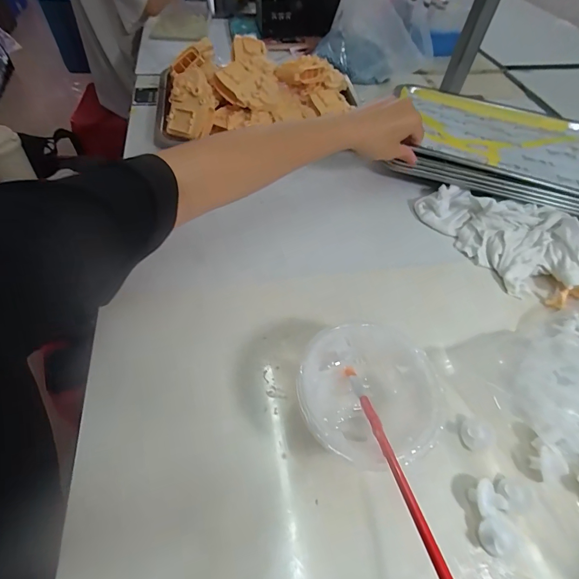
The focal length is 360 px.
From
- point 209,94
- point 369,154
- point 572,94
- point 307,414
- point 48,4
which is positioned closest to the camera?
point 307,414

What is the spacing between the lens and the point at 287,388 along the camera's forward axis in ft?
1.128

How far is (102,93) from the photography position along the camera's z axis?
1162mm

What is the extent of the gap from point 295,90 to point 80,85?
3.930 feet

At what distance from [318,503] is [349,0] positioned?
2.663 ft

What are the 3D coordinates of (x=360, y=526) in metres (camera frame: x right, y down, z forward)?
(0.054, 0.182, 0.291)

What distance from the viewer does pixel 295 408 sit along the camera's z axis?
1.097 feet

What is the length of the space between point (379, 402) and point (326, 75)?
1.826ft

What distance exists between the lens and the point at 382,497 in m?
0.303

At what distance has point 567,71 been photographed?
32.07 inches

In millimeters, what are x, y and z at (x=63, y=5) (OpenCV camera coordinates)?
(-707, -888, 1079)

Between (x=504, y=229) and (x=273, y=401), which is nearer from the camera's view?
(x=273, y=401)

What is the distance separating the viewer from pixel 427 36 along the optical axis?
0.645 meters

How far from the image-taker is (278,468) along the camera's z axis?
309mm

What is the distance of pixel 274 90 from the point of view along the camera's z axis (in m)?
0.561

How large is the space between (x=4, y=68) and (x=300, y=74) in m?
2.130

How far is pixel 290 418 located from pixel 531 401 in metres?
0.227

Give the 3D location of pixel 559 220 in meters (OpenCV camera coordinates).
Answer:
(0.338, -0.087, 0.454)

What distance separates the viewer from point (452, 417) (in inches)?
13.57

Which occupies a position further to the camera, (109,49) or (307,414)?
(109,49)

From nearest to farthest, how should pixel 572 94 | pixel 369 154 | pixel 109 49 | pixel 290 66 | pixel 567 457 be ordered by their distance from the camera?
pixel 567 457
pixel 369 154
pixel 290 66
pixel 572 94
pixel 109 49

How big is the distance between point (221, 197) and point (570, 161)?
55.7 centimetres

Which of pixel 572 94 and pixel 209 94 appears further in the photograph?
pixel 572 94
